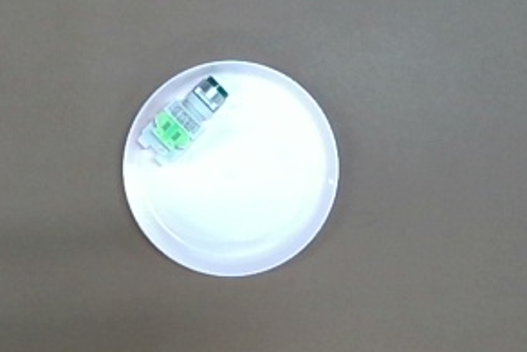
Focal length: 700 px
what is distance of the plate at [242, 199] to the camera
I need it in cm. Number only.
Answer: 61.4
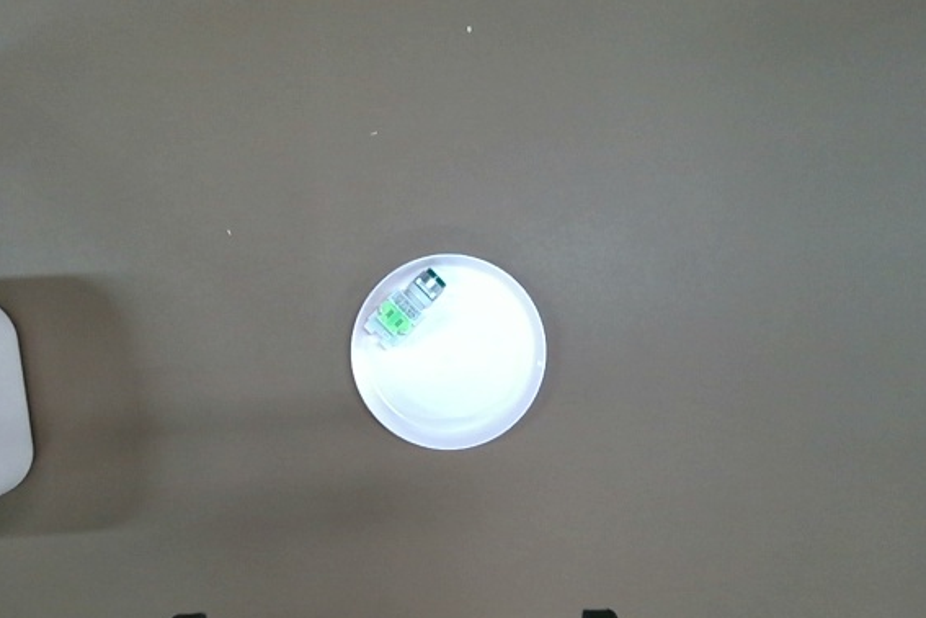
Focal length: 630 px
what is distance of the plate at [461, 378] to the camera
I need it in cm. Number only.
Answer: 61.4
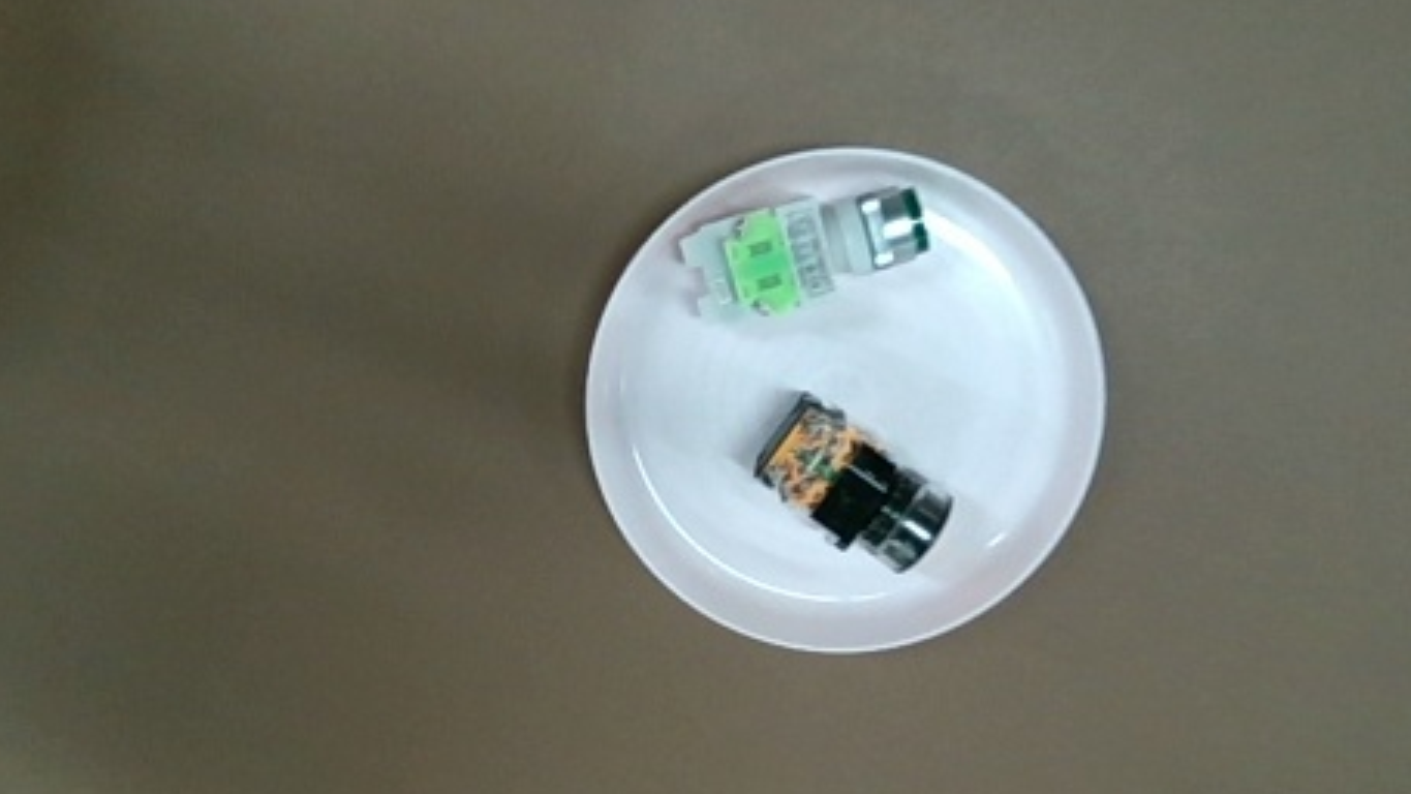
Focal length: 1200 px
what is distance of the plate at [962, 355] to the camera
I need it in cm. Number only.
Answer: 43.7
